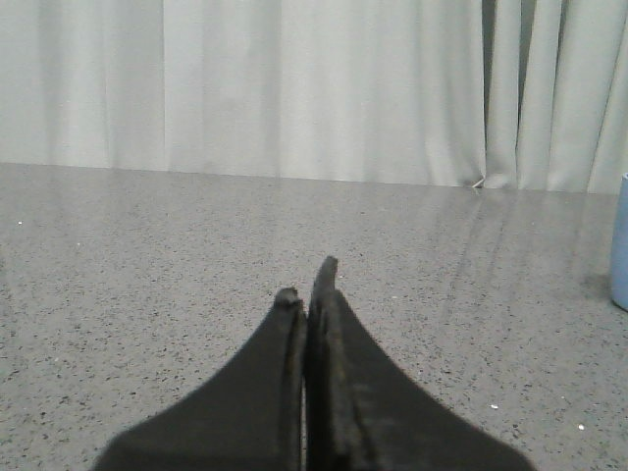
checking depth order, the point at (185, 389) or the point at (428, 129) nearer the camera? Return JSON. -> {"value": "point at (185, 389)"}
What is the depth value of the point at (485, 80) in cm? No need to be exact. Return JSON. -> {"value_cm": 76}
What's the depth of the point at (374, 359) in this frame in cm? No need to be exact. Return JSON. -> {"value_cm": 9}
